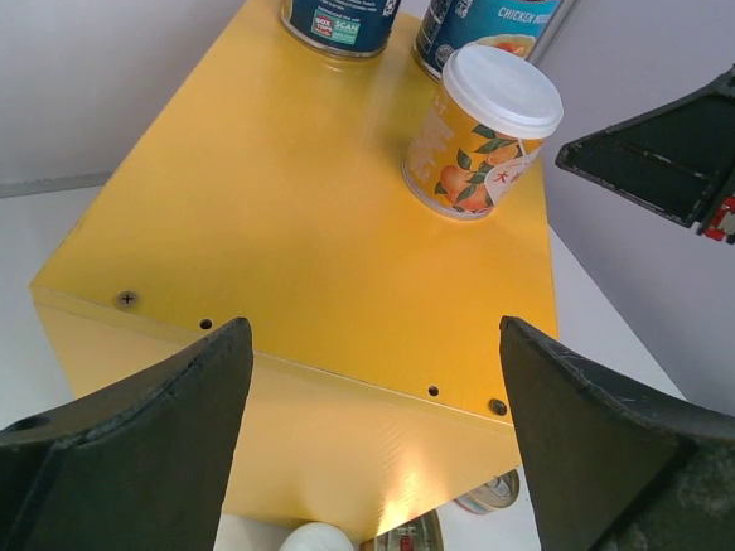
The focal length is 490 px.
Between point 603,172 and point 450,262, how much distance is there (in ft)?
0.31

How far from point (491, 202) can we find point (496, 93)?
0.218 ft

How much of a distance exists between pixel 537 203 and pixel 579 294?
543mm

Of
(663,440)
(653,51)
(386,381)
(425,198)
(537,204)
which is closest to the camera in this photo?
(663,440)

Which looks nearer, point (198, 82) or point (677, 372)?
point (198, 82)

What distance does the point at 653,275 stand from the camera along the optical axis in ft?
2.60

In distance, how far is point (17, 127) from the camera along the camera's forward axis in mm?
566

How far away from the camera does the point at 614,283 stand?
2.807ft

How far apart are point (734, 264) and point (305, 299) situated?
0.72 metres

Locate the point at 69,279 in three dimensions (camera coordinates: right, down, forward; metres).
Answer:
(-0.120, 0.002, 0.199)

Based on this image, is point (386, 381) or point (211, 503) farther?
point (386, 381)

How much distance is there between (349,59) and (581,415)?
32.1cm

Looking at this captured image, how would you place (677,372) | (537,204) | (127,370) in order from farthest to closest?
(677,372), (537,204), (127,370)

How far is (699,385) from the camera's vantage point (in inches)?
30.36

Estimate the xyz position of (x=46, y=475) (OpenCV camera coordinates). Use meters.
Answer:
(-0.038, 0.024, 0.059)

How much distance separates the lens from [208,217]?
0.24m

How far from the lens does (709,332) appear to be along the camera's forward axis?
29.08 inches

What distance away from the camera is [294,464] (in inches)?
12.42

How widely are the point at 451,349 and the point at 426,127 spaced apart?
12.1 centimetres

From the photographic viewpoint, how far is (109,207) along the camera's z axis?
223mm

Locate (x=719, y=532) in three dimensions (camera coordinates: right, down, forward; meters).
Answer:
(0.042, 0.031, 0.057)

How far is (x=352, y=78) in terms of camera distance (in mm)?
339

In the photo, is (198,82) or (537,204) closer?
(198,82)
